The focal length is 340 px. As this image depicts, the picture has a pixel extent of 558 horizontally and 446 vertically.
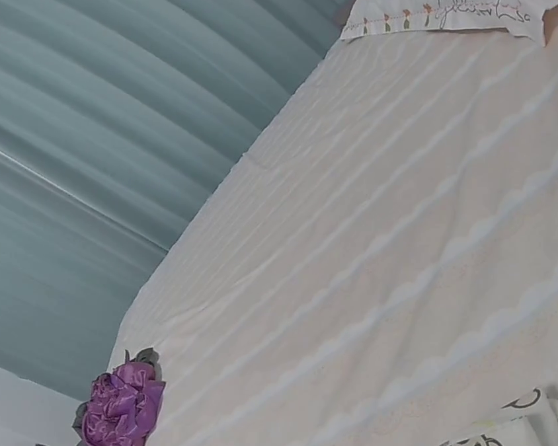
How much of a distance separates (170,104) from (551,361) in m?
1.545

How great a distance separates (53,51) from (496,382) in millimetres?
1752

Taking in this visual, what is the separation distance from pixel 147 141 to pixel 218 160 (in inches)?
12.94

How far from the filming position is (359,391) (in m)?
0.244

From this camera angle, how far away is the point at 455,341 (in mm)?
208

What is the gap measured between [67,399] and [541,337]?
9.618 ft

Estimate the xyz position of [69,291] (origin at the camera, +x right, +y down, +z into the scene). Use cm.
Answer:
(-120.8, 33.7, 175.4)

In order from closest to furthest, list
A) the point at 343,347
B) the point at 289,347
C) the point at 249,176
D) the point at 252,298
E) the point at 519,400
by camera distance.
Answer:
the point at 519,400 < the point at 343,347 < the point at 289,347 < the point at 252,298 < the point at 249,176

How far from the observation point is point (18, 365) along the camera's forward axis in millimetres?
1927

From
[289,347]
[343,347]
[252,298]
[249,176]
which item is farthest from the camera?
[249,176]

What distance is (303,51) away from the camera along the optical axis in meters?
1.422

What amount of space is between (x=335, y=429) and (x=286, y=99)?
56.45 inches

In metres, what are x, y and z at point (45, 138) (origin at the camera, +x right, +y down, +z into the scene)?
(-1.048, -0.446, 1.417)

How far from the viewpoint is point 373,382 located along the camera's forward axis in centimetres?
23.9

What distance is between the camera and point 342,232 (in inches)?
16.05

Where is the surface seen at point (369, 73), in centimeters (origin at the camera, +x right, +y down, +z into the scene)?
(17.5, -29.9, 67.1)

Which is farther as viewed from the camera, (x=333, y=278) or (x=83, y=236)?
(x=83, y=236)

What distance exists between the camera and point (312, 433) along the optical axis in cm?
25.1

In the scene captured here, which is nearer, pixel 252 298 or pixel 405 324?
pixel 405 324

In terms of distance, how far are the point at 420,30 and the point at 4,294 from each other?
2318 millimetres

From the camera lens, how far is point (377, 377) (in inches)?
9.45

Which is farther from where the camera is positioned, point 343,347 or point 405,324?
point 343,347

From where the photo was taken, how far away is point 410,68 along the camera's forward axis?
53.5 centimetres
